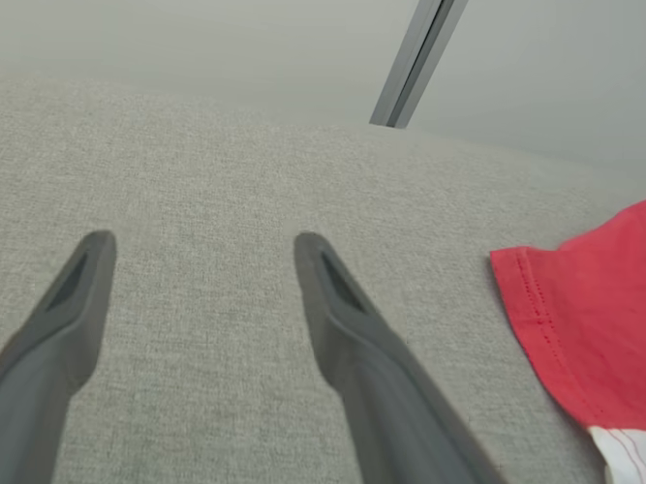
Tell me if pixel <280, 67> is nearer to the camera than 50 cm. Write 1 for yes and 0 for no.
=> 0
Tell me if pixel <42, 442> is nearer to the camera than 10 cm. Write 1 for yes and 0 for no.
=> 1
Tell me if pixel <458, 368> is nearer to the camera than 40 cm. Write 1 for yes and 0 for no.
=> 1
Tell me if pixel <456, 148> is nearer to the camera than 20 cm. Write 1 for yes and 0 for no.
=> 0
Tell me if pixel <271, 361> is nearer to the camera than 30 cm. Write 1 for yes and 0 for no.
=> 1
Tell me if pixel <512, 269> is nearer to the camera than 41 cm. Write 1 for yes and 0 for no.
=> 1
